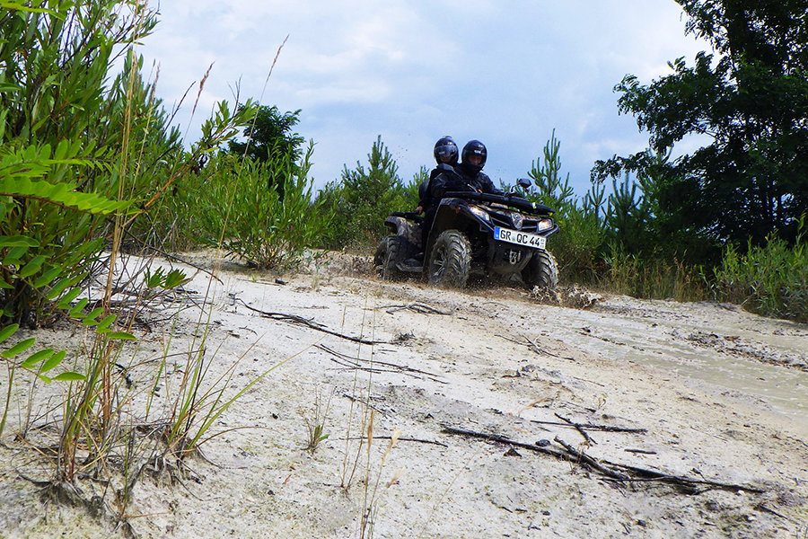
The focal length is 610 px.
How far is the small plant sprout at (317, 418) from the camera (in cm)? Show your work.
Opposite edges: (320, 390), (314, 453)
True size ≈ 20.6 cm
Size in pixels = √((320 - 314)² + (453 - 390)²) = 63 px
Depth = focal length · true size / size in pixels = 610 · 20.6 / 63 = 199.5 cm
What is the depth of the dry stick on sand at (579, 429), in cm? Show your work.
Opposite edges: (556, 412), (594, 444)
True size ≈ 19.3 cm
Size in pixels = √((594 - 556)² + (444 - 412)²) = 50 px
Depth = focal length · true size / size in pixels = 610 · 19.3 / 50 = 235.5 cm
